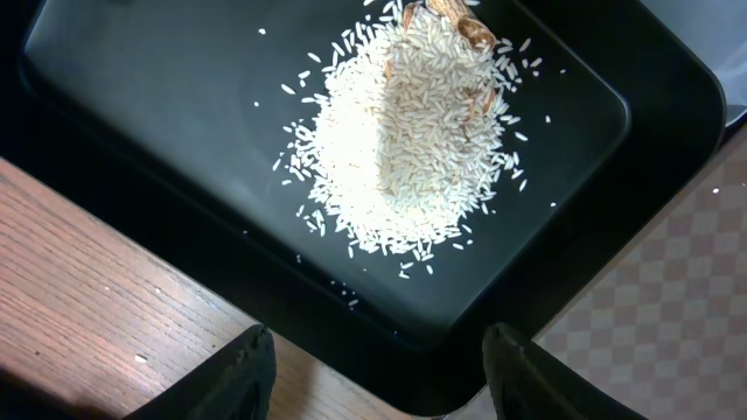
how far is the hand from the black tray @ (152, 140) at the finger tips
(a) 15.5 cm
(b) 9.3 cm
a
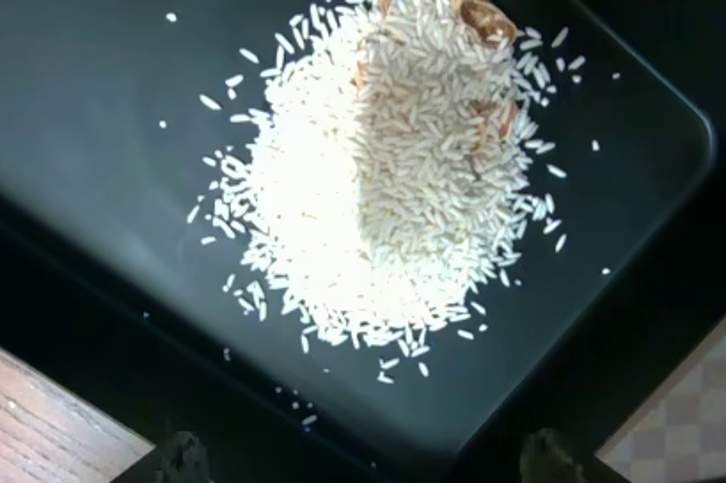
how far is the hand from the black tray @ (4, 55) at the finger tips
(a) 7.6 cm
(b) 16.7 cm
b
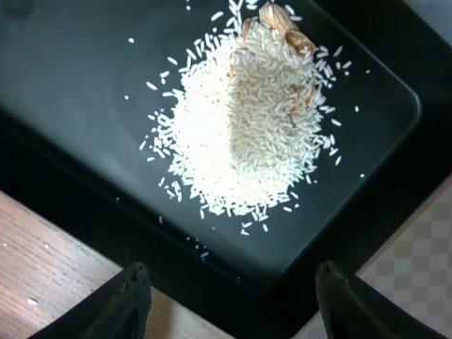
how far is the hand from the black tray @ (43, 72) at the finger tips
(a) 11.7 cm
(b) 32.6 cm
(c) 23.1 cm
(d) 16.4 cm
d
